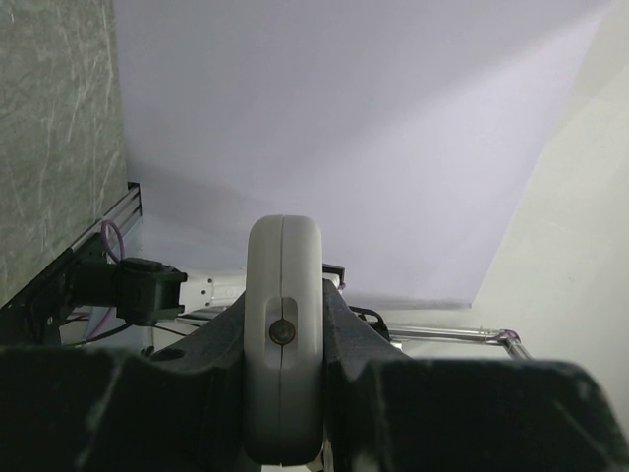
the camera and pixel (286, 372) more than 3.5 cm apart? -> Yes
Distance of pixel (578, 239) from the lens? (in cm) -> 100.6 cm
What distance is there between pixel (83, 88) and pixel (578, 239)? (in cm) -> 114.7 cm
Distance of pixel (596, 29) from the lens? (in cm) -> 73.8 cm
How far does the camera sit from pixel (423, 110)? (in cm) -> 77.4 cm
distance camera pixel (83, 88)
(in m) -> 0.533 m
